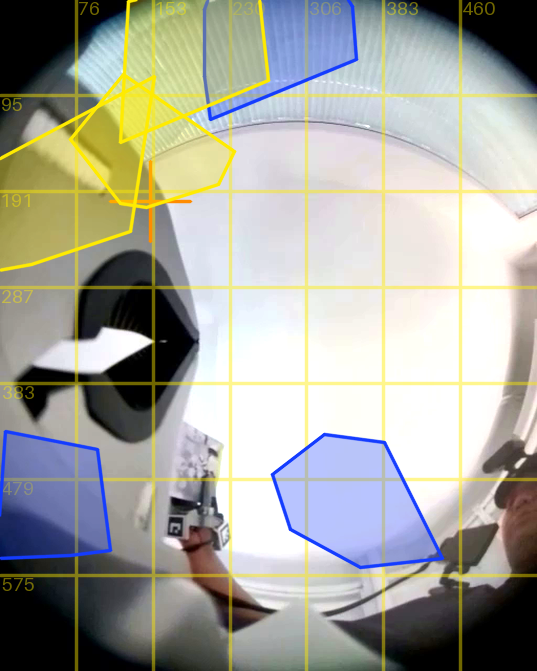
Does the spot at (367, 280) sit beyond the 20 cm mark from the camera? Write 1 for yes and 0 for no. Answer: 1
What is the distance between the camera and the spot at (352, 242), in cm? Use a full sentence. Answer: The depth of the spot at (352, 242) is 45.4 cm.
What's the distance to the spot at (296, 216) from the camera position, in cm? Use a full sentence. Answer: Seen from the camera, the spot at (296, 216) lies at a depth of 49.1 cm.
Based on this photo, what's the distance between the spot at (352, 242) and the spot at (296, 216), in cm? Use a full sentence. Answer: The direct distance between the spot at (352, 242) and the spot at (296, 216) works out to 22.4 cm.
